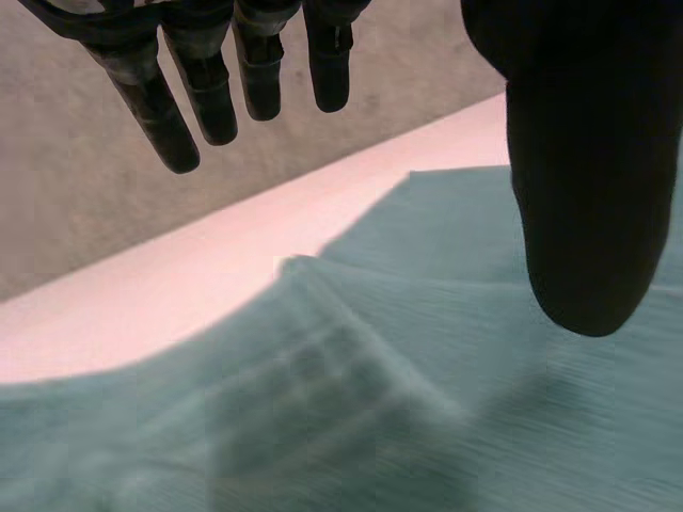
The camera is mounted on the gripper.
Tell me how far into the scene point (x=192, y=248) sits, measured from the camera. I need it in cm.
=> 59.9 cm
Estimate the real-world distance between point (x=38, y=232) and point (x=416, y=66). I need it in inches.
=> 26.1 in
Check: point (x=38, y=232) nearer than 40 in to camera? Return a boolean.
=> true
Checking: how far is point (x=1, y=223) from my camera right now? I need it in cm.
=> 57.2 cm
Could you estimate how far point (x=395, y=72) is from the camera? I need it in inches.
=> 29.0 in
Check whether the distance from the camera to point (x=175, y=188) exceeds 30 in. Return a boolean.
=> false
